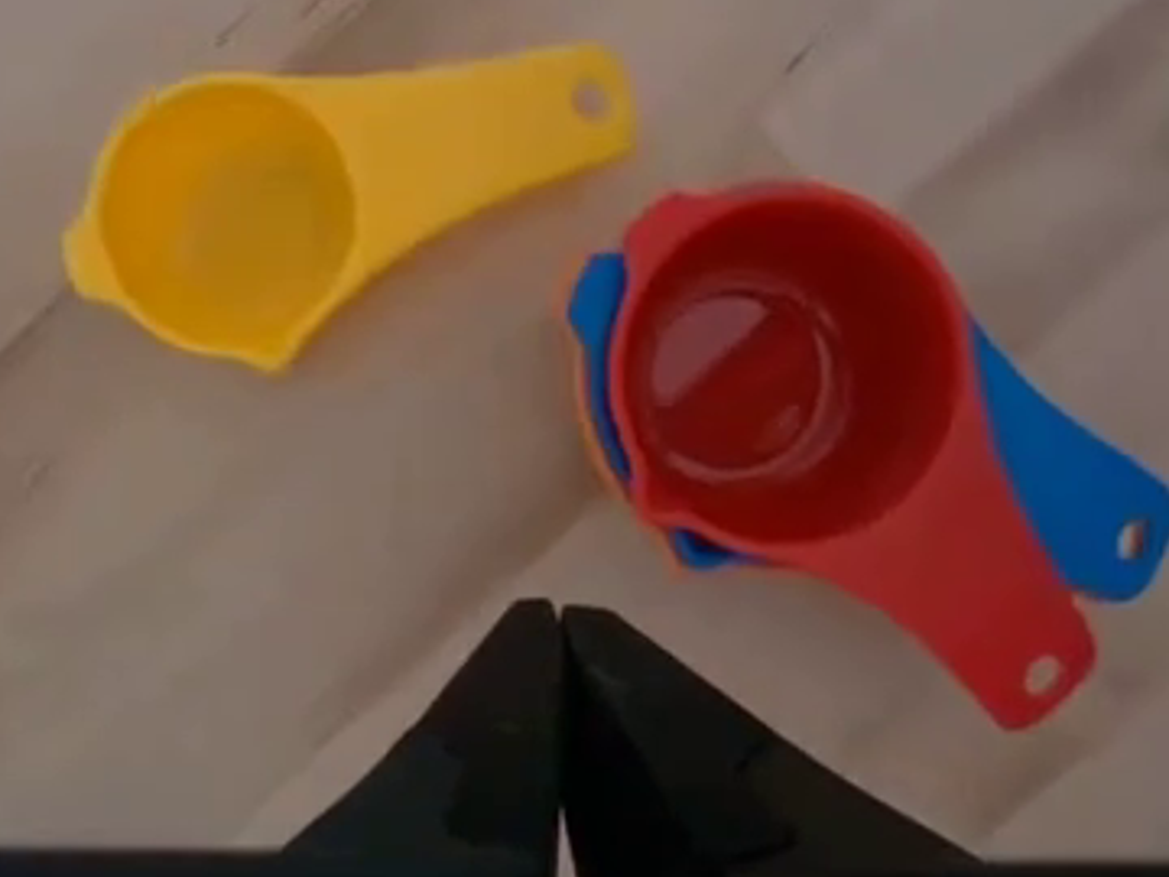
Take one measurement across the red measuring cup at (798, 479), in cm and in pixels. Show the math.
Real size ≈ 6.9 cm
Opposite edges: (675, 527), (981, 409)
Size in the image = √((981 − 675)² + (527 − 409)²) = 328 px
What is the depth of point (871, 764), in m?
0.285
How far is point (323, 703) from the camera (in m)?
0.288
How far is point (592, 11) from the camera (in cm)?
27.5
